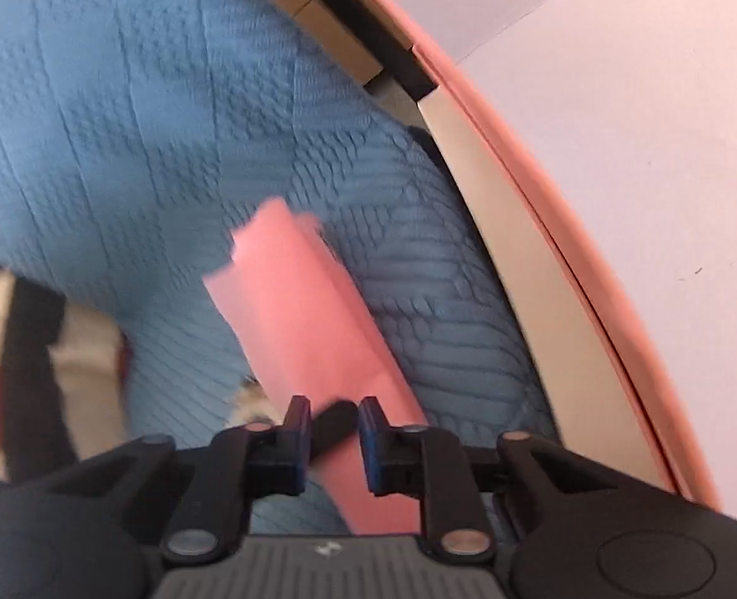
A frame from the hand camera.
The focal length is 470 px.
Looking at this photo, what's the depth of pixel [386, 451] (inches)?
3.9
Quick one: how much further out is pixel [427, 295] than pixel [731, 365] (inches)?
3.7
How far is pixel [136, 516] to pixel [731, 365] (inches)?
8.5
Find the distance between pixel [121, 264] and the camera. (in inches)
15.0
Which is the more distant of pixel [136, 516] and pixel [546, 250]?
pixel [546, 250]
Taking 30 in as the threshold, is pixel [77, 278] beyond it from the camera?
no
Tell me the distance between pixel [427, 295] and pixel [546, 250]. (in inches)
2.7
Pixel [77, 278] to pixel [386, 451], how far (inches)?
15.3
